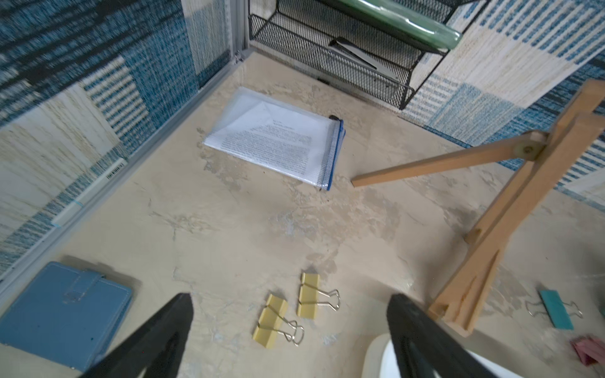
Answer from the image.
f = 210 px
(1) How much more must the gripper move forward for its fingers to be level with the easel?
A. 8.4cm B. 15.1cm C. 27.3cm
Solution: A. 8.4cm
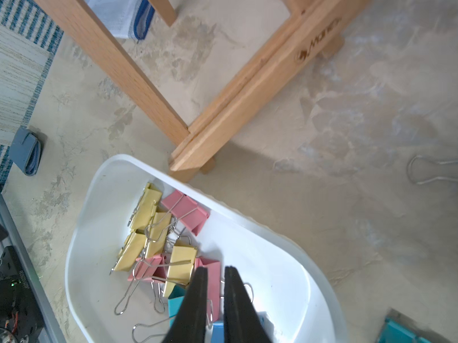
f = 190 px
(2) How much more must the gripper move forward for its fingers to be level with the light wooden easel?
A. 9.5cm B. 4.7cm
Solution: A. 9.5cm
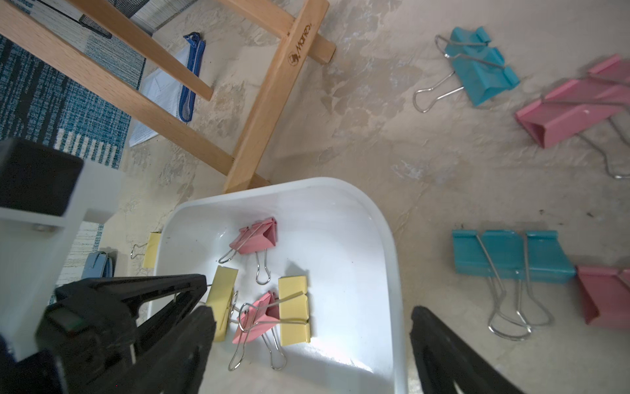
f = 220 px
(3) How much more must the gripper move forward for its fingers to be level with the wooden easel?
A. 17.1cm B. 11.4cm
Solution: A. 17.1cm
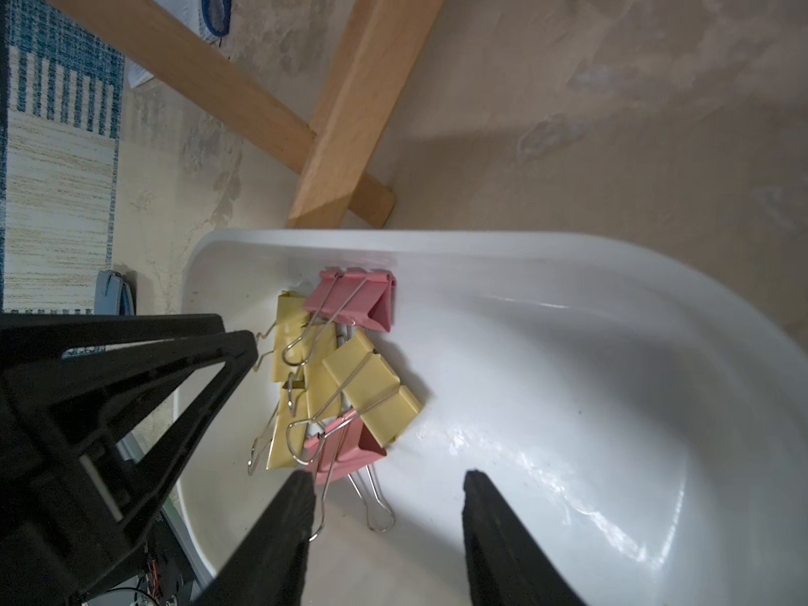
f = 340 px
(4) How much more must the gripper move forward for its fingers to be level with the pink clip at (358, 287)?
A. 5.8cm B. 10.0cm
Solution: B. 10.0cm
